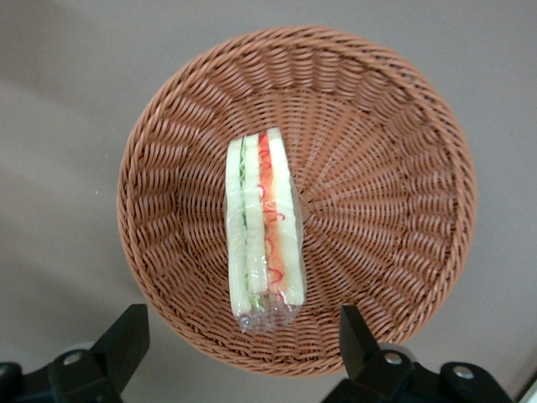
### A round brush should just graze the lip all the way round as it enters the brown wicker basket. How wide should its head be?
274 mm

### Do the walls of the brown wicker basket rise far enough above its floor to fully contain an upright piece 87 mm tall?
no

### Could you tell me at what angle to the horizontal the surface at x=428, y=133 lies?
69°

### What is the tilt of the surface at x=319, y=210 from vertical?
88°

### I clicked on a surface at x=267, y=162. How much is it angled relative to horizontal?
39°

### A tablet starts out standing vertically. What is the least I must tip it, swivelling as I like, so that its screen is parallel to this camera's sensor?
80°

